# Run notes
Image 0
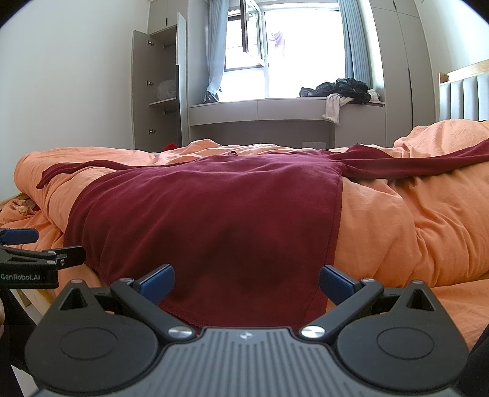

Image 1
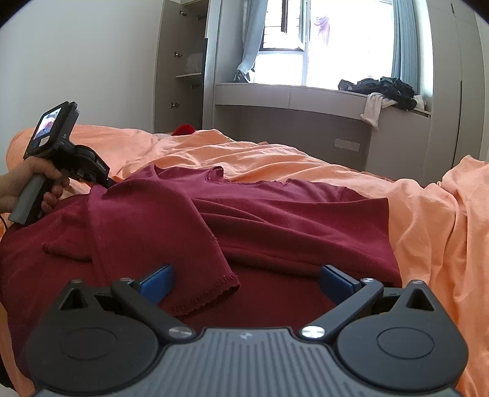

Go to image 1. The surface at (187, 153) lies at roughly 0.60 m from the camera.
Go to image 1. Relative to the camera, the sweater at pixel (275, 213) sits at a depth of 0.22 m.
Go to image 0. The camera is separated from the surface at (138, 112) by 1.99 m.
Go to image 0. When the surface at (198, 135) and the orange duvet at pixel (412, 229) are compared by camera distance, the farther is the surface at (198, 135).
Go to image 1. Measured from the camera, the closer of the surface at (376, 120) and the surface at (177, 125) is the surface at (376, 120).
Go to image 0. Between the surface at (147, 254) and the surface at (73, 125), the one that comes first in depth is the surface at (147, 254).
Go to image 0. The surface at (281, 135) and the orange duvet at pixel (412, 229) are 2.35 m apart.
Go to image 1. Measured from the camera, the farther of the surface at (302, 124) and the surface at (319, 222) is the surface at (302, 124).
